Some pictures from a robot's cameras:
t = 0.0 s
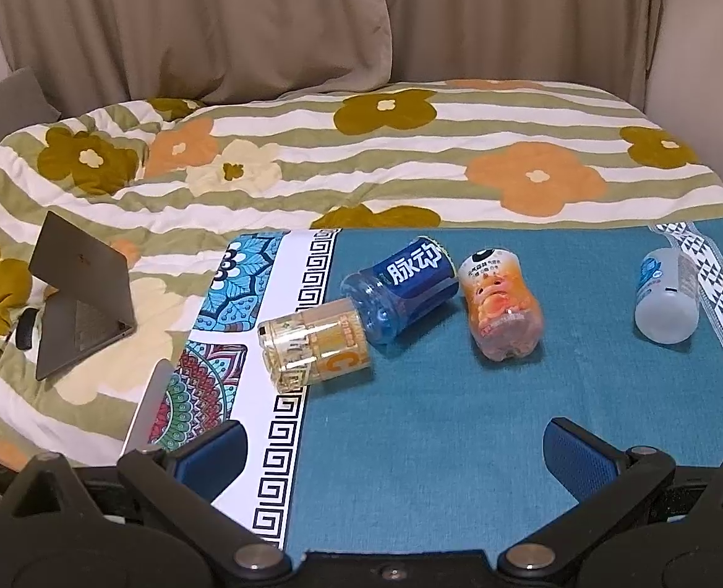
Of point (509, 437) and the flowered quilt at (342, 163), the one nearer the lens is point (509, 437).
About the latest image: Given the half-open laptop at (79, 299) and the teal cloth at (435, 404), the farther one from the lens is the half-open laptop.
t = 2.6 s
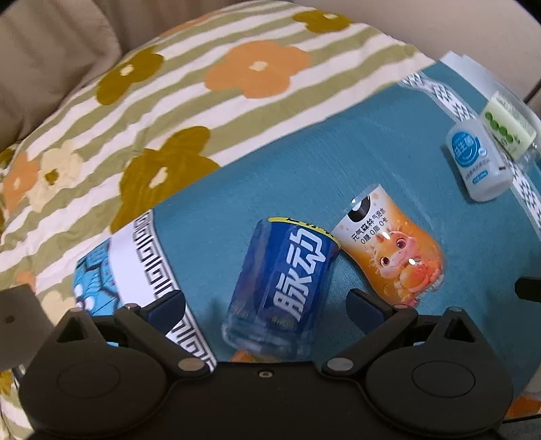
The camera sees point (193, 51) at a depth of 0.613 meters.
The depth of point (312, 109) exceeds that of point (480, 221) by 0.298 meters.
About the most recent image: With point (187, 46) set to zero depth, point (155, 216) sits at -0.381 meters.
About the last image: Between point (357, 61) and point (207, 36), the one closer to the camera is point (357, 61).
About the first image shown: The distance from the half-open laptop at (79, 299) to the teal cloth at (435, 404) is 0.598 meters.
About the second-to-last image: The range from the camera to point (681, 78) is 1.023 meters.
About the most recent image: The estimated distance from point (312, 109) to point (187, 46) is 0.512 meters.
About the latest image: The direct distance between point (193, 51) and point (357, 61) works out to 0.489 meters.
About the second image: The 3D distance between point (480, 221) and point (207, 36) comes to 0.897 meters.
